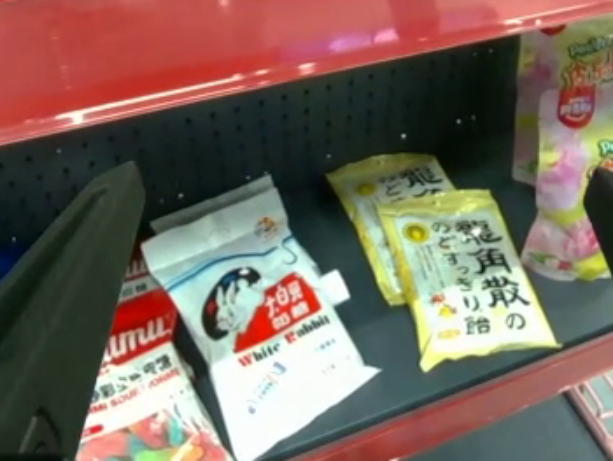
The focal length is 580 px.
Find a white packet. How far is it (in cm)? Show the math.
Pixel: (233, 269)
Endpoints: (208, 216), (309, 420)
Size in the image = sqrt((309 - 208)^2 + (420 - 216)^2) = 228 px
Physical size ≈ 20.3 cm
Depth = focal length * physical size / size in the image = 580 * 20.3 / 228 = 51.6 cm
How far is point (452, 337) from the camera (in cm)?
51.1
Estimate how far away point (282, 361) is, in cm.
48.6
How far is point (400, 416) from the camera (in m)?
0.493
